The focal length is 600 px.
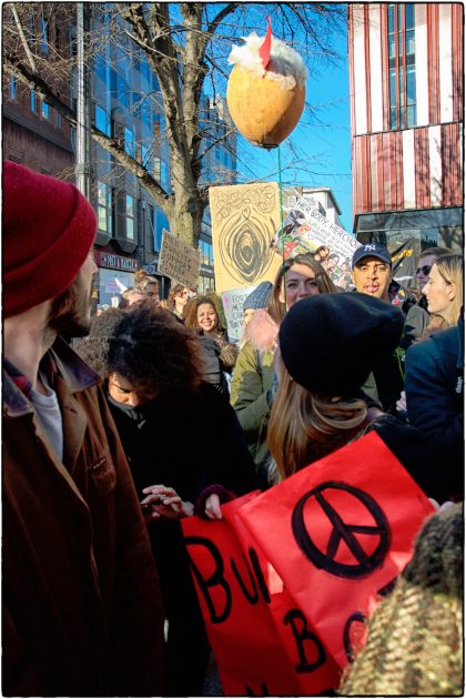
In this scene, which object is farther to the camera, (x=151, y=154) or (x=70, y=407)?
(x=151, y=154)

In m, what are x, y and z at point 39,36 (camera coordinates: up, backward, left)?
(5.40, -10.38, 3.33)

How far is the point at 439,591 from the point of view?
867 millimetres

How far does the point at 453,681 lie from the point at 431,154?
18.5m

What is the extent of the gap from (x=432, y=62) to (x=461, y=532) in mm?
18927

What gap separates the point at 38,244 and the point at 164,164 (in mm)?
36120

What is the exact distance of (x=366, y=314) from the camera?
5.69 feet

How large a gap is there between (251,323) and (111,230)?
28172 millimetres

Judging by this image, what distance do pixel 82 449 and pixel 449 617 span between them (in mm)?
1047

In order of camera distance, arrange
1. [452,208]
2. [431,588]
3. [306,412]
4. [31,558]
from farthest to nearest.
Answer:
[452,208] > [306,412] > [31,558] > [431,588]

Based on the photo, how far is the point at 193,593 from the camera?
2.54 meters

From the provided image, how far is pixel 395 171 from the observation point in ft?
58.5

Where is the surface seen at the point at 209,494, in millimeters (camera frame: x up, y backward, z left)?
(-492, -2051, 81)

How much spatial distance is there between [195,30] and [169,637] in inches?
364

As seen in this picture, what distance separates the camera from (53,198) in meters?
1.48

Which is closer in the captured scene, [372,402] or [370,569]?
[370,569]

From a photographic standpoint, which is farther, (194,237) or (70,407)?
(194,237)

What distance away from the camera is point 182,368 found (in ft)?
7.93

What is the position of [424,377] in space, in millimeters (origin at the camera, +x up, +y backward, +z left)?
(-120, -2549, -809)

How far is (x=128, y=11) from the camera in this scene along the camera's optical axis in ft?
32.2

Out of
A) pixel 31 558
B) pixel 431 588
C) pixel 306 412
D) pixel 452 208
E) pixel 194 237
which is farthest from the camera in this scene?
pixel 452 208

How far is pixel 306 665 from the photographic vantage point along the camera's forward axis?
1.59 meters

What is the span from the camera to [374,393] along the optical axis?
9.93 feet
